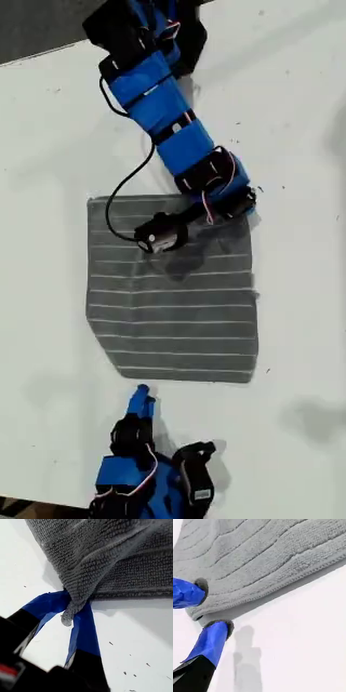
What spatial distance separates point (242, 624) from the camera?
172 mm

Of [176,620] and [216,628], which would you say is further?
[176,620]

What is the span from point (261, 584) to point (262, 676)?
6.5 centimetres

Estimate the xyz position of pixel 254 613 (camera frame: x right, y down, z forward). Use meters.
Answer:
(-0.003, 0.006, 0.168)

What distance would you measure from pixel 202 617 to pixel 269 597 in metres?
0.071

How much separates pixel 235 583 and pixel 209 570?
0.143 feet

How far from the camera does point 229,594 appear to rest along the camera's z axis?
0.185 meters

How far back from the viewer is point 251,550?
0.187 metres

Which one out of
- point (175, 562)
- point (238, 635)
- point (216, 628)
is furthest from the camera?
point (175, 562)

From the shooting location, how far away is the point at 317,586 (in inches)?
5.60

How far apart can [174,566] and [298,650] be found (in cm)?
19.6

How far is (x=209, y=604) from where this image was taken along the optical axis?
0.193 meters

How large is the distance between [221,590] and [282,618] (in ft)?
0.221

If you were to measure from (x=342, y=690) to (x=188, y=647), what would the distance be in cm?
13.3

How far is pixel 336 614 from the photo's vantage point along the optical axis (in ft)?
0.425

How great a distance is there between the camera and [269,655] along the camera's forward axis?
0.490 feet

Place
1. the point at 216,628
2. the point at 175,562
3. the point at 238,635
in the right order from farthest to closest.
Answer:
the point at 175,562
the point at 238,635
the point at 216,628

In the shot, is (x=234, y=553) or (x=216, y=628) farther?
(x=234, y=553)

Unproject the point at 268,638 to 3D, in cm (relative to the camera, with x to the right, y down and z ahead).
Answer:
(0.6, 2.2, 15.4)

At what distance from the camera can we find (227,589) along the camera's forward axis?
0.623 ft

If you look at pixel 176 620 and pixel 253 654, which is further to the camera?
pixel 176 620

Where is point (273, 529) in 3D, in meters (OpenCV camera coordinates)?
(0.011, -0.060, 0.178)

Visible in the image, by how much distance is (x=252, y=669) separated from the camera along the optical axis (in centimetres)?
15.4
